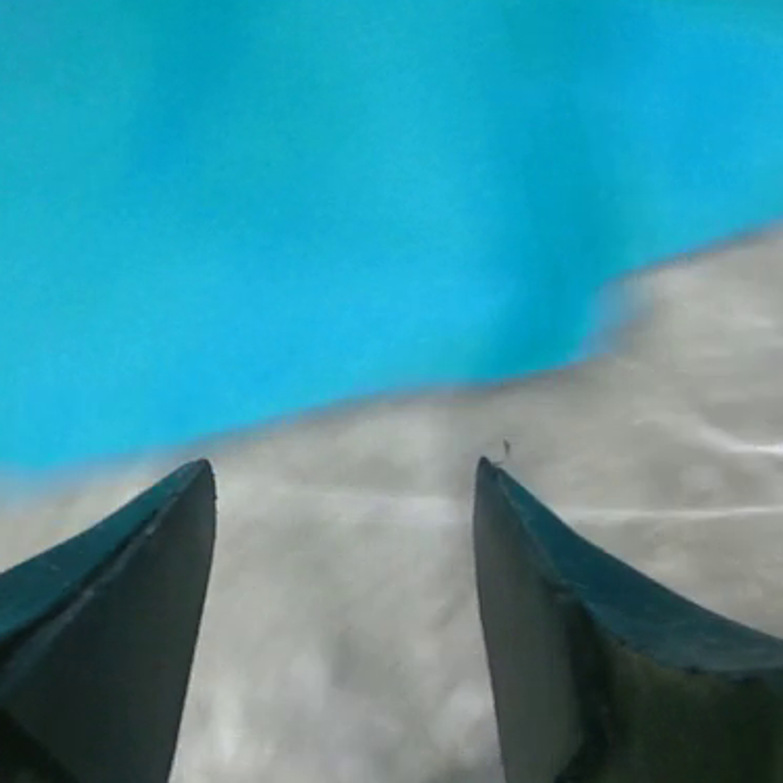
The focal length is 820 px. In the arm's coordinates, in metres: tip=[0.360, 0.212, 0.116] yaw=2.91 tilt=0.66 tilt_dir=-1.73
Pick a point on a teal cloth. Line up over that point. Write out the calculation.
Teal cloth: at (224, 157)
Where the gripper would land: (374, 369)
Offset right in the picture ≈ -0.044 m
Offset up in the picture ≈ 0.063 m
Picture right, in the arm's axes = (cos(yaw), sin(yaw)) = (cos(2.91), sin(2.91)) = (-0.973, 0.230)
Picture up, in the arm's axes = (-sin(yaw), cos(yaw)) = (-0.230, -0.973)
Move = offset right * picture right + offset up * picture up = -0.044 * (-0.973, 0.230) + 0.063 * (-0.230, -0.973) = (0.028, -0.071) m
Goal = tip + move = (0.360, 0.212) + (0.028, -0.071) = (0.388, 0.141) m
Distance to move = sqrt(0.028^2 + (-0.071)^2) = 0.076 m
Lined up to begin with (within 0.02 m)? 0.076 >= 0.02, so no
